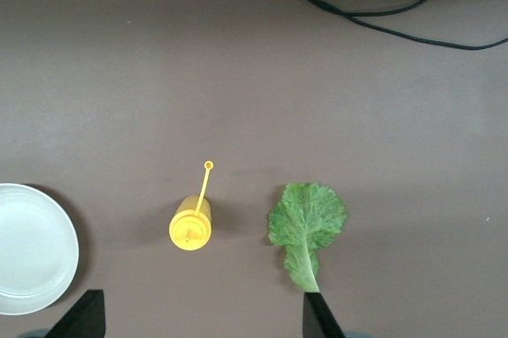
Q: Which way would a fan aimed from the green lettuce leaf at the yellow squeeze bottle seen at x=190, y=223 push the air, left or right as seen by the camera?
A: Left
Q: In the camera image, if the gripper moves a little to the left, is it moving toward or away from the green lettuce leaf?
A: Away from
